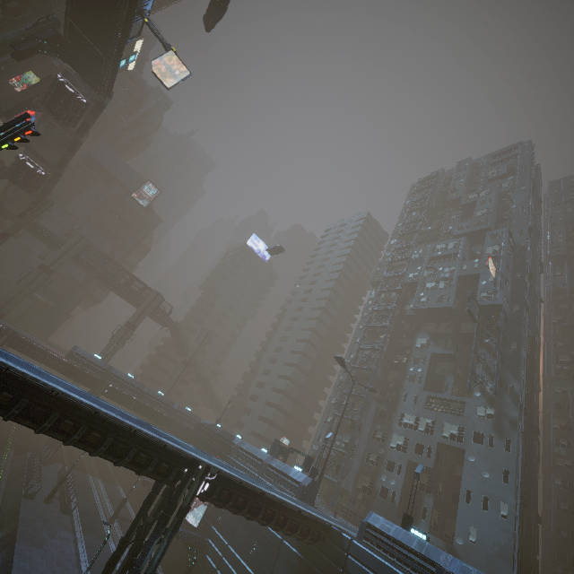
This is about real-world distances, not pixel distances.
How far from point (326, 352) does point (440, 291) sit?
99.0 feet

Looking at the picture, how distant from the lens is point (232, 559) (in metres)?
25.9

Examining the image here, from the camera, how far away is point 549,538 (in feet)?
132

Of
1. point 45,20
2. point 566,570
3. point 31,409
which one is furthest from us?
point 566,570

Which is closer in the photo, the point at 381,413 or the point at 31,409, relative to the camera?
the point at 31,409

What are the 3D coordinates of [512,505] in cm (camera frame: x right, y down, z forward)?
(2113, 2046, 2689)

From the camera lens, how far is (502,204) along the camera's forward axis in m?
52.6

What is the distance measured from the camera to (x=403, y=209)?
73125 mm

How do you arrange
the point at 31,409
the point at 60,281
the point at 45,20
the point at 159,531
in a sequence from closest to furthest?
the point at 31,409, the point at 159,531, the point at 45,20, the point at 60,281

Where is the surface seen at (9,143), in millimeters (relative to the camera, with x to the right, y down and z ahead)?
(-14704, -7625, 15203)

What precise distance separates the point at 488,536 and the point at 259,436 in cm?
3678

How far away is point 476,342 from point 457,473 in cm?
1602

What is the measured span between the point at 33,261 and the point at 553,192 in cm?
12665

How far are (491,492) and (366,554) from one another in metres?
17.2

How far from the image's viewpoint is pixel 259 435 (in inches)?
2143

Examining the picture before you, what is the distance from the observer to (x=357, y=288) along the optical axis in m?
77.6

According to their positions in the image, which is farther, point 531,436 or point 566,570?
point 566,570

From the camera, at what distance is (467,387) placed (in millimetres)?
33688

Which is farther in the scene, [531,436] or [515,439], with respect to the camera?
[531,436]

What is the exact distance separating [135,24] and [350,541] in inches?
3444

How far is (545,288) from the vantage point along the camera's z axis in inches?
2467

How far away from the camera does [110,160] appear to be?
71750 mm

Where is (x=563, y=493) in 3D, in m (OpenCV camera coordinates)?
(40.34, 30.14, 41.84)
